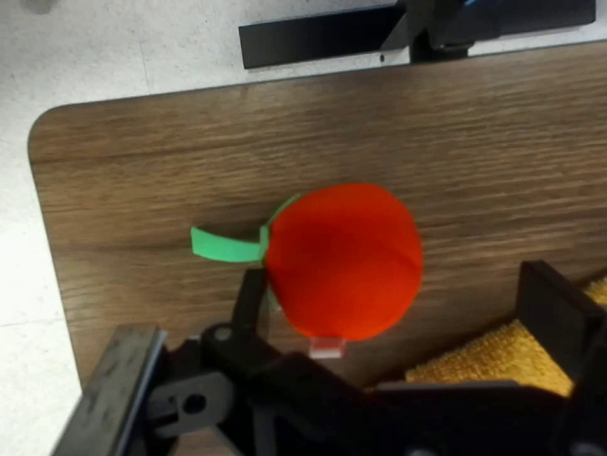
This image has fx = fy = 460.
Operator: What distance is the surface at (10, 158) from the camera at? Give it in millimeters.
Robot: ~877mm
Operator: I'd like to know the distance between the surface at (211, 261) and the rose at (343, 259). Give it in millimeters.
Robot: ~60mm
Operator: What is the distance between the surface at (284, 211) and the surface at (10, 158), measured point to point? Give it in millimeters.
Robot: ~893mm
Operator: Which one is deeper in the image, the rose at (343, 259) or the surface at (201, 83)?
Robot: the surface at (201, 83)
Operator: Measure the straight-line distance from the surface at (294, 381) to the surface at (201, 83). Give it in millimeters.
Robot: ~816mm
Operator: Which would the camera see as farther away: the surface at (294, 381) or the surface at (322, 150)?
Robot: the surface at (322, 150)
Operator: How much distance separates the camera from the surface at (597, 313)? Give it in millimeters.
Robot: ~116mm
